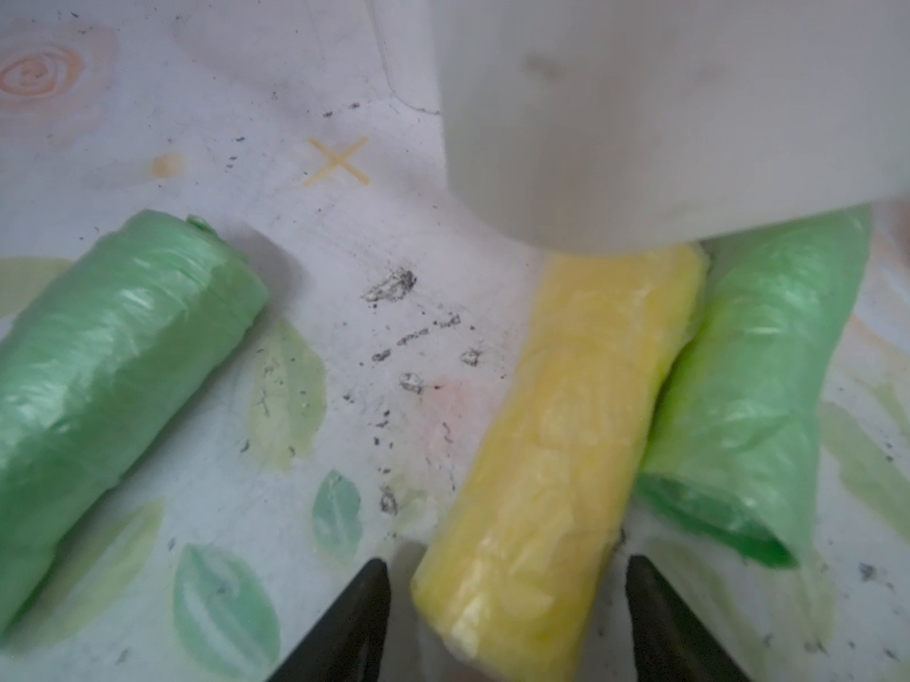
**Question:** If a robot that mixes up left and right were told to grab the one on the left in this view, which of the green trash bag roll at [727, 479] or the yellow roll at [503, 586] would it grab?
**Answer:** the green trash bag roll

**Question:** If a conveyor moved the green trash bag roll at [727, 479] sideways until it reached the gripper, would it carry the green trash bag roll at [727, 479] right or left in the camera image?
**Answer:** left

